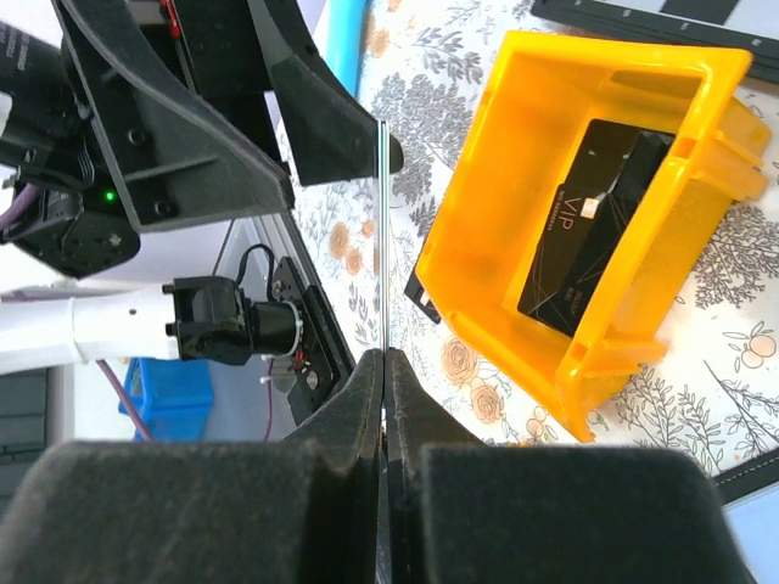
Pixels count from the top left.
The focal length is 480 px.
Would you say the yellow bin is wider than 9 cm? Reply YES or NO.
YES
Distance of the yellow bin from the lens? [centimetres] A rough figure will do.
about 26 cm
